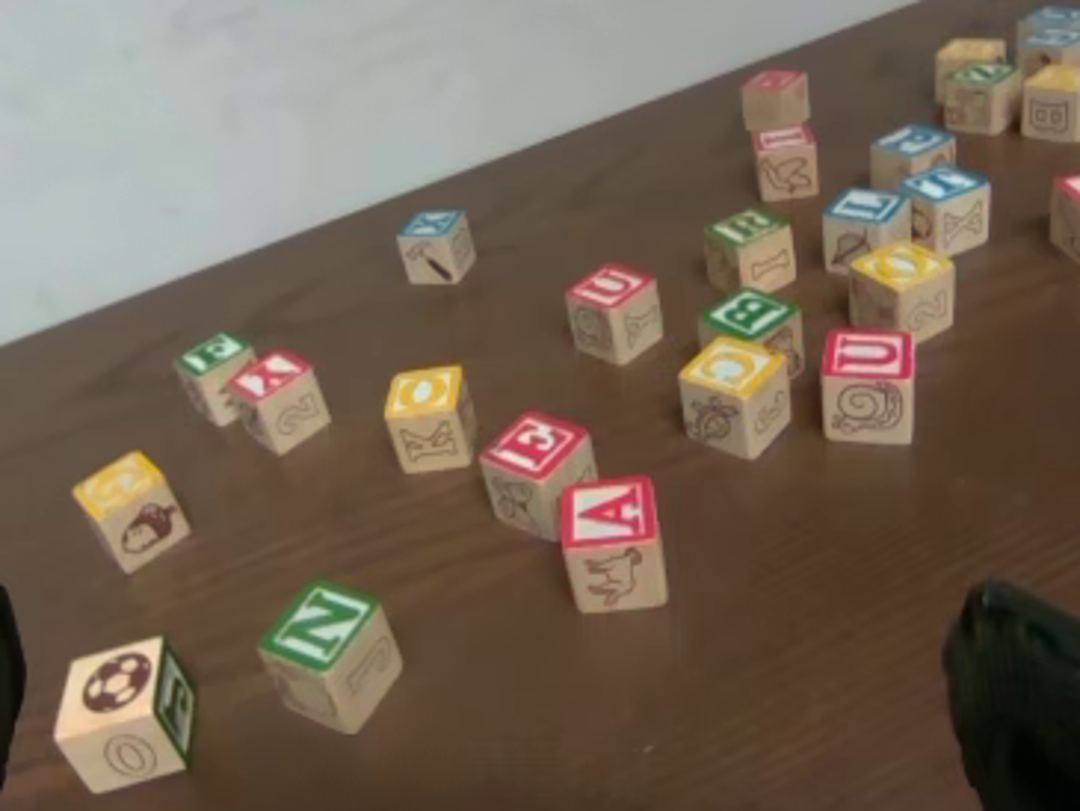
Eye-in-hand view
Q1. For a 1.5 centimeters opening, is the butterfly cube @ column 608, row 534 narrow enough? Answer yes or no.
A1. no

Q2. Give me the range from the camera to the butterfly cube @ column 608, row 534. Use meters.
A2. about 0.299 meters

